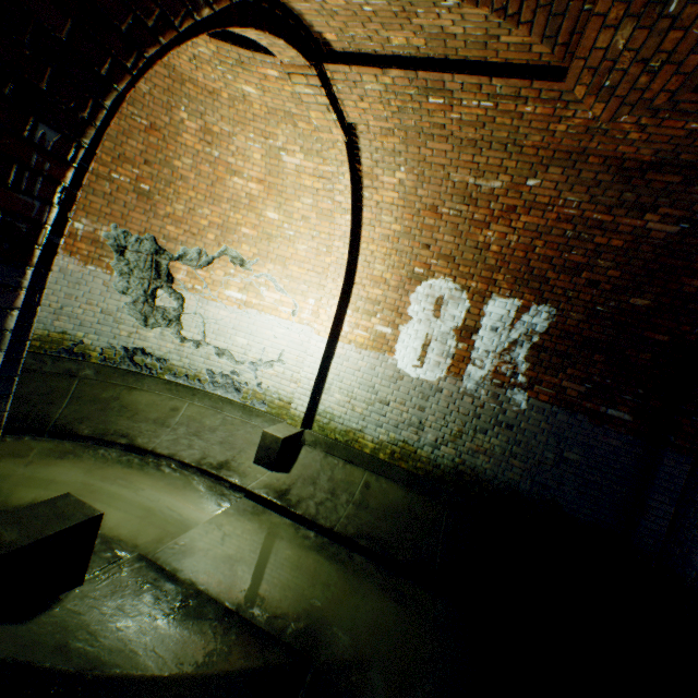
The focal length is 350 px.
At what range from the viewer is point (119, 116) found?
15.6 ft

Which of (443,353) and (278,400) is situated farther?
(278,400)

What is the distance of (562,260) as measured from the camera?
175 inches

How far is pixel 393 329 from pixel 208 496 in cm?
348

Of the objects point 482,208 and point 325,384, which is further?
point 325,384

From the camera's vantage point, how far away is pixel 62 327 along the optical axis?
18.2 ft

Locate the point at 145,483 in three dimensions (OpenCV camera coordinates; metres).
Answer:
(-2.43, 1.61, 4.17)

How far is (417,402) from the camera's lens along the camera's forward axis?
546 centimetres

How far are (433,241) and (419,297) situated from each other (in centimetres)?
85

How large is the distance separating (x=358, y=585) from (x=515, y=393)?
3.28 metres

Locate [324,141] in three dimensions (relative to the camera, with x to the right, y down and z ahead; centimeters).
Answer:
(-32, -270, 453)

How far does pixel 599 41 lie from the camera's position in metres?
2.29

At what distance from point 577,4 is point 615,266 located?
9.75ft

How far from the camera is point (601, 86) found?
102 inches

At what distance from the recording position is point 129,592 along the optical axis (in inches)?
100

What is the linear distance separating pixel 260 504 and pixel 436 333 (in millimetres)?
3473

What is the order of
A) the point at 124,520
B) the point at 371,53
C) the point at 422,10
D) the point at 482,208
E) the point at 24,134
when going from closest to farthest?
the point at 24,134 < the point at 422,10 < the point at 371,53 < the point at 124,520 < the point at 482,208

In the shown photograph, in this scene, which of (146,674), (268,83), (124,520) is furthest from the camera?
(268,83)

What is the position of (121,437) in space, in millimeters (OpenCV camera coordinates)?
(-3141, 1228, 4820)

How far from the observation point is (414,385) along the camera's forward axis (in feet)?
18.0

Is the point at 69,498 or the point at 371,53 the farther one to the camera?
the point at 371,53

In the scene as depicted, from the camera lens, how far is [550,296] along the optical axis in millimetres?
4727

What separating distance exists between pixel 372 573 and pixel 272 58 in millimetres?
5392
